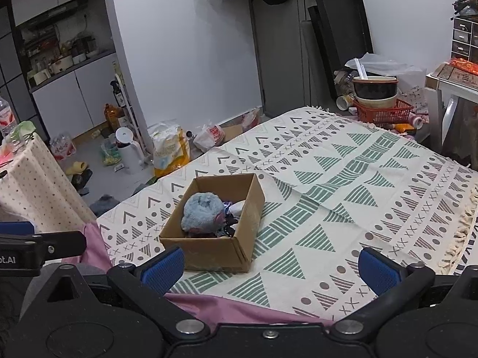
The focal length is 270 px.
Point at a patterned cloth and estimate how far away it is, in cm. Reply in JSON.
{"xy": [344, 185], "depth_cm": 62.8}
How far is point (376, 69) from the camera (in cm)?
90.5
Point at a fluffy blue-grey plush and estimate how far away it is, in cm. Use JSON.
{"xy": [204, 208], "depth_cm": 53.2}
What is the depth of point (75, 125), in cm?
208.6
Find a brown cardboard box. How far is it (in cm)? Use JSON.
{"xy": [223, 254], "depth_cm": 44.1}
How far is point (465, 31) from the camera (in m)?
0.65
